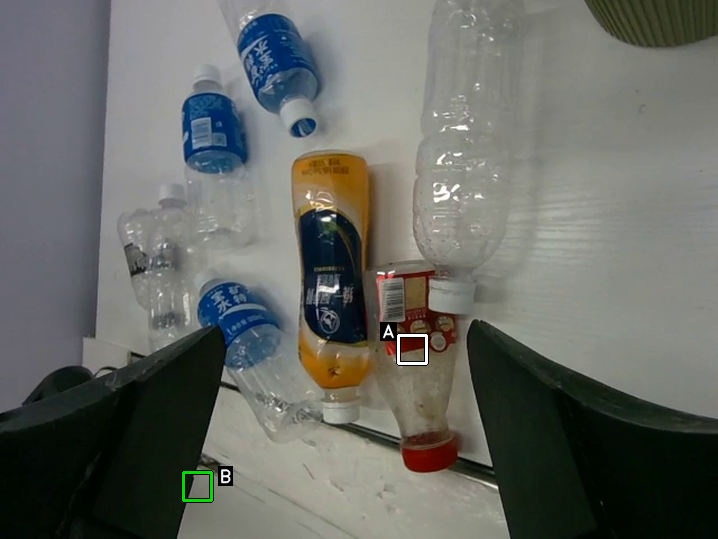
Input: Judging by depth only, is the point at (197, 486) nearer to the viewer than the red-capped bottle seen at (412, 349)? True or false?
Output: False
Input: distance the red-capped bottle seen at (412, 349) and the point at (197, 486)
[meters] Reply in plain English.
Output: Close to 0.415 meters.
